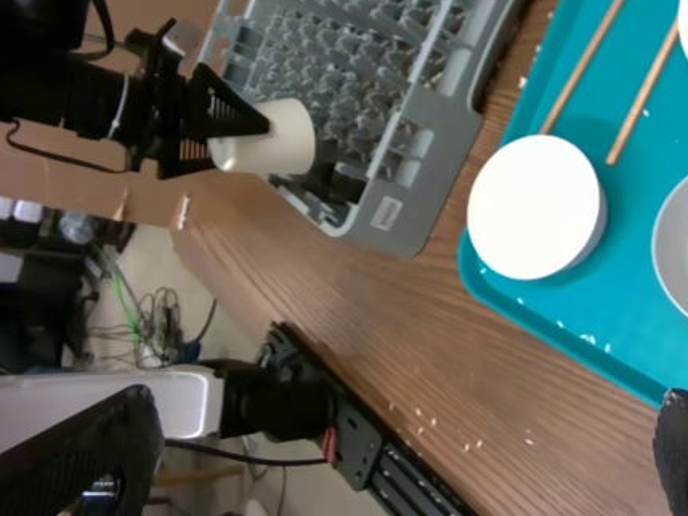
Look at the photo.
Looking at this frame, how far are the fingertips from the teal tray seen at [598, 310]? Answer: 36.3 cm.
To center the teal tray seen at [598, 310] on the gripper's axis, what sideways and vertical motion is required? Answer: 15.6 cm right and 16.6 cm down.
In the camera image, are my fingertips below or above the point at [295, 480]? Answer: Above.
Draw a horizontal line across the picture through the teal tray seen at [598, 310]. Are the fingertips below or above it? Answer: Below.
